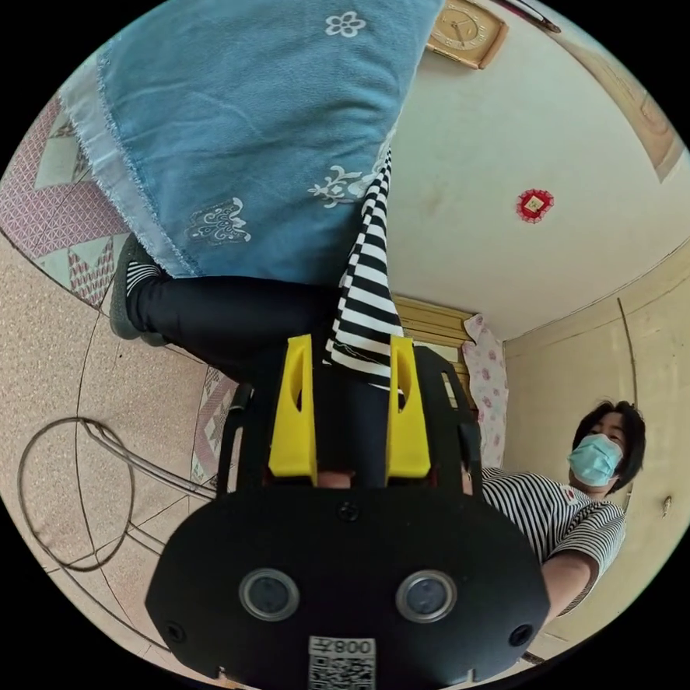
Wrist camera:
- How far back from the surface at (333, 218) is the surface at (292, 243) along the optical axis? Measure in inches.
- 1.9 inches
- I need the actual distance from the surface at (333, 218) to the surface at (337, 511), not the on-screen one. Measure in inches.
- 11.4 inches
- Quick one: the surface at (496, 378) or the surface at (509, 340), which is farther out from the camera?
- the surface at (509, 340)
- Let me know the depth of the surface at (452, 352). Measure in inches.
- 89.3 inches
- Find the depth of the surface at (169, 408). Measure in inches.
- 26.7 inches
